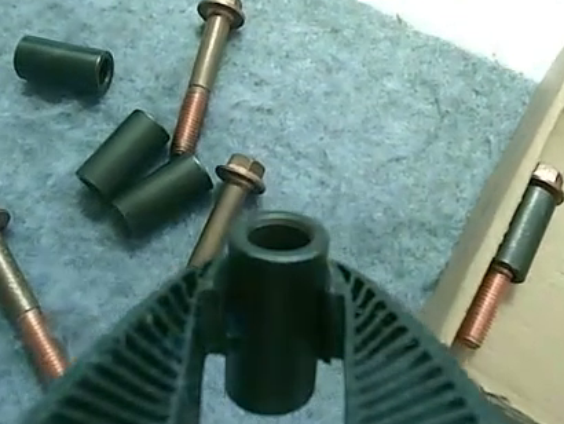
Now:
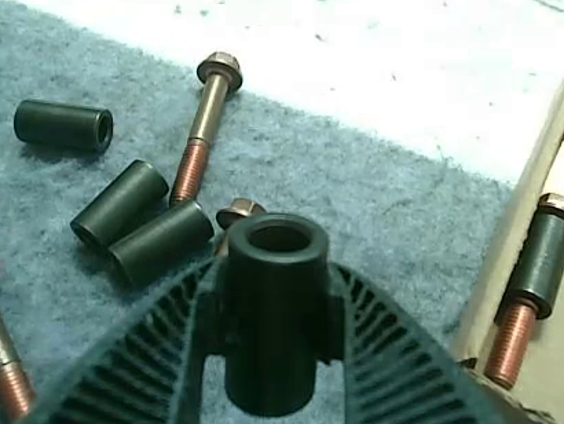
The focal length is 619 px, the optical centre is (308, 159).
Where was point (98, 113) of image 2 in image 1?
[99, 55]
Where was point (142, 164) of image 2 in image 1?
[142, 115]
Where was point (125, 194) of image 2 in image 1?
[127, 147]
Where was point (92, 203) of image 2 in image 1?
[95, 153]
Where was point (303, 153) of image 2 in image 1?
[303, 102]
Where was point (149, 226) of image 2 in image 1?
[151, 181]
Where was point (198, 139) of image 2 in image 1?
[199, 87]
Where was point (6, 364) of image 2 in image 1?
[27, 311]
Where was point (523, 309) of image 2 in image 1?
[498, 276]
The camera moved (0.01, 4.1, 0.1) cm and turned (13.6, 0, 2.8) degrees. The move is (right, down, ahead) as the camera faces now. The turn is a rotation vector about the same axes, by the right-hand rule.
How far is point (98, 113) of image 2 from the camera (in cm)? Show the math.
Same point in image 1: (99, 55)
Lens distortion: small
With the camera's turn undone = (99, 55) rotated by (-13.6, 0, -2.8) degrees = (100, 213)
Shift in y = 213 − 113 = 100 px
Pixels from centre = 213 − 159 = 54 px
Depth = (focal length × move down − pixels from centre × move ahead) / shift = (619 × 4.1 − 54 × 0.1) / 100 = (2537.9 − 5.4) / 100 = 2532.5 / 100 = 25.3 cm
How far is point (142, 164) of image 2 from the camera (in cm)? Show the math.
Same point in image 1: (142, 115)
Lens distortion: small
With the camera's turn undone = (142, 115) rotated by (-13.6, 0, -2.8) degrees = (141, 271)
Shift in y = 271 − 164 = 107 px
Pixels from centre = 271 − 159 = 112 px
Depth = (focal length × move down − pixels from centre × move ahead) / shift = (619 × 4.1 − 112 × 0.1) / 107 = (2537.9 − 11.2) / 107 = 2526.7 / 107 = 23.6 cm
